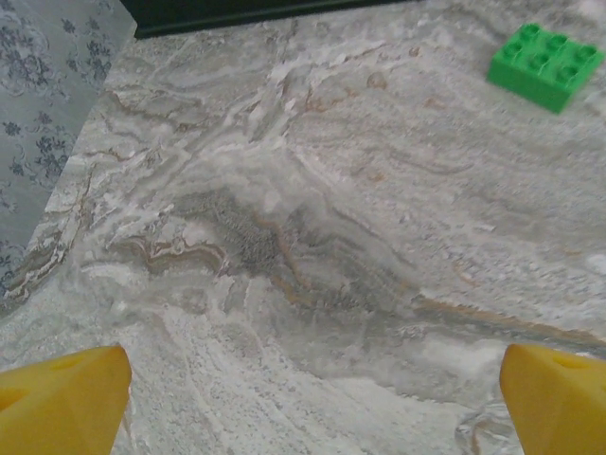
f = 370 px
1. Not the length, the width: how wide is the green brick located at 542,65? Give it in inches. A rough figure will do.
2 inches.
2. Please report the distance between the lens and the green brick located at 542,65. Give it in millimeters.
202 millimeters.
